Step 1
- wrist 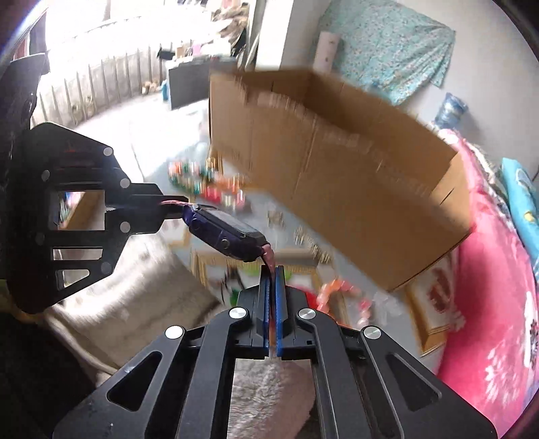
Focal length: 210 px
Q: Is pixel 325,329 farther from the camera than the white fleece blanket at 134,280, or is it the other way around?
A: the white fleece blanket at 134,280
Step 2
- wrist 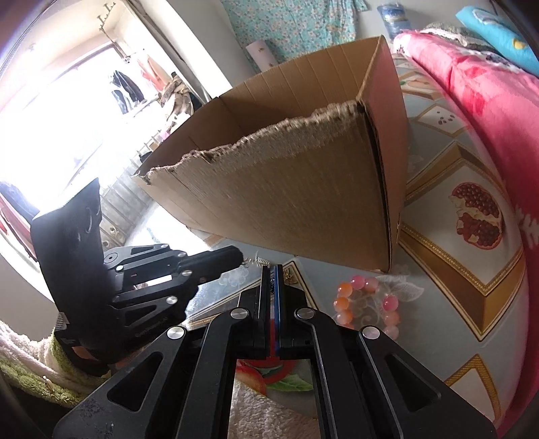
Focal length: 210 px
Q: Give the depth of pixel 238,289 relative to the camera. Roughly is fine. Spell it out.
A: one hundred seventy-eight millimetres
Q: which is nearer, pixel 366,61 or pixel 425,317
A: pixel 425,317
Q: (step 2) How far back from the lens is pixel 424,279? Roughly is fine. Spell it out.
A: one hundred five millimetres
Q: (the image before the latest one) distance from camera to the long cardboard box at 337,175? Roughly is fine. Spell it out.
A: one hundred sixty-one millimetres
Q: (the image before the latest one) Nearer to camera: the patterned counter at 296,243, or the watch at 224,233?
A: the watch
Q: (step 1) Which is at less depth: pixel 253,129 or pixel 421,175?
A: pixel 253,129
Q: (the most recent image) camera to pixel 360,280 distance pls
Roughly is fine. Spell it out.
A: one hundred twenty-seven millimetres
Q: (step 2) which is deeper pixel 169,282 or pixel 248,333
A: pixel 169,282
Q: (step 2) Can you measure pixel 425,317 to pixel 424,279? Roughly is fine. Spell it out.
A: twenty-six millimetres
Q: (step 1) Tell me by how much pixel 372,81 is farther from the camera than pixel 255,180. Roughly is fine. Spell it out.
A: one thousand three hundred forty millimetres
